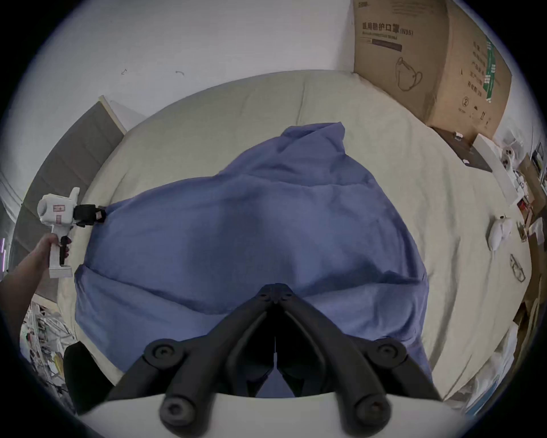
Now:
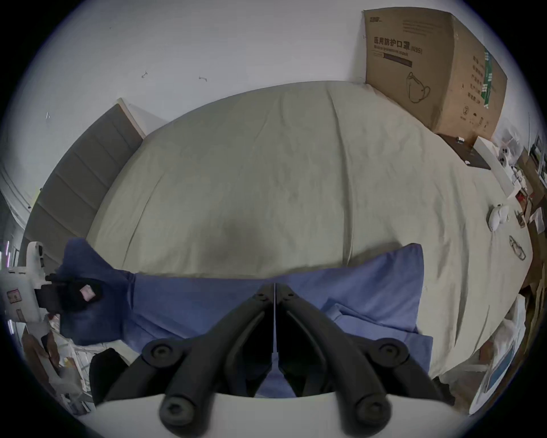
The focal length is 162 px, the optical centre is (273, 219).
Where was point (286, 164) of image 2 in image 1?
[225, 165]
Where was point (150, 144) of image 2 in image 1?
[127, 141]
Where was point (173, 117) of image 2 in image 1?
[153, 112]
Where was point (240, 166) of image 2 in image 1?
[183, 169]
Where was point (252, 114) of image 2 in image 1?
[217, 108]
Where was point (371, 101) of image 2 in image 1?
[355, 89]
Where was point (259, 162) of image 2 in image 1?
[201, 164]
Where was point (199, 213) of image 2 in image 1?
[139, 221]
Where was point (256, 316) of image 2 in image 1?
on the gripper
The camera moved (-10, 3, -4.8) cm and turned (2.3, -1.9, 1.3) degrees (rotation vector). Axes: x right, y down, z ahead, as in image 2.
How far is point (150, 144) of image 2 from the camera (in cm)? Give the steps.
In image 1: (127, 141)
Lens distortion: too large to triangulate
Depth by eye ≈ 64.7 cm
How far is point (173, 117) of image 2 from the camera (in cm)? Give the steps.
In image 1: (153, 112)
Lens distortion: too large to triangulate
Depth by eye ≈ 78.6 cm
